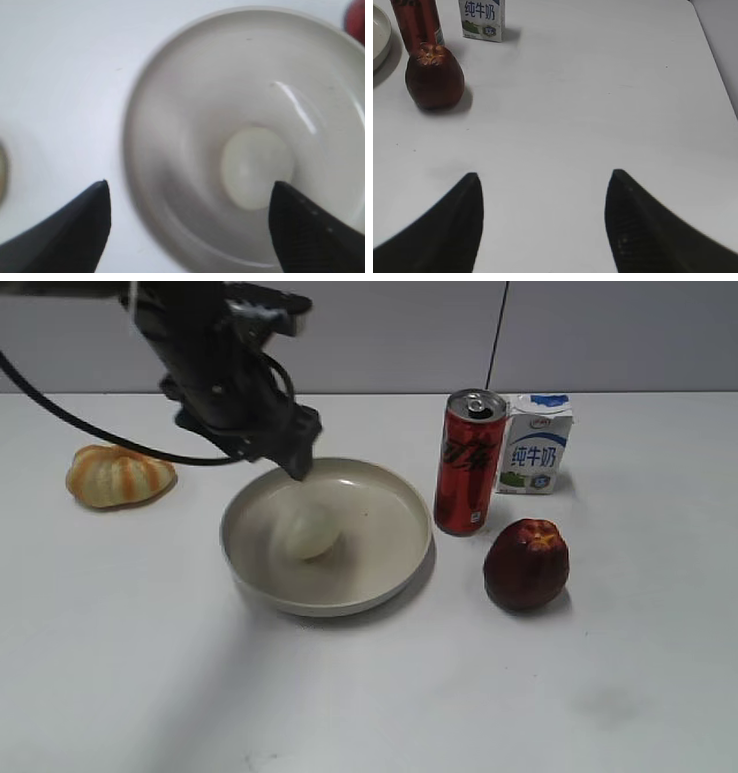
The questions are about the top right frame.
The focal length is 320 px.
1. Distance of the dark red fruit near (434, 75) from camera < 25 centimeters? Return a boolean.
False
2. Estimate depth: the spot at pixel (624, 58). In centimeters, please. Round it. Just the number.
54
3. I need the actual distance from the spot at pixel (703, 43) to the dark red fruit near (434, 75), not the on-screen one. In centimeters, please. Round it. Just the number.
45
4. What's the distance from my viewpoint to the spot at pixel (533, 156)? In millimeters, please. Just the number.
409
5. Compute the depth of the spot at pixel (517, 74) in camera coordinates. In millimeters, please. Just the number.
501
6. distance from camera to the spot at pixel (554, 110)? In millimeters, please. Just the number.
457
